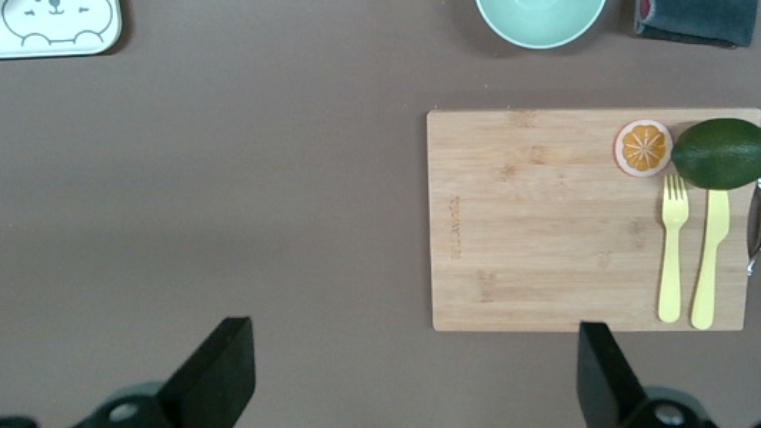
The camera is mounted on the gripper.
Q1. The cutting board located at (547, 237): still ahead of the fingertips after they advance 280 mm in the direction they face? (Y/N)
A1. Y

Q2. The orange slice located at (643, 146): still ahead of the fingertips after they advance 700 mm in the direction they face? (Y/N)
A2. N

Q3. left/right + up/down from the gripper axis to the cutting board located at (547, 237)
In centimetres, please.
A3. Move 10.7 cm to the right and 9.4 cm down.

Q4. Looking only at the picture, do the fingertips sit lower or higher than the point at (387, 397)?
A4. The fingertips are higher in the picture.

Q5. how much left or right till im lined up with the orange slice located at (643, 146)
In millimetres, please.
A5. 197 mm to the right or so.

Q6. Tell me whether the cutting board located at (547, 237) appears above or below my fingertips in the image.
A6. In the image, the cutting board located at (547, 237) is above the fingertips.

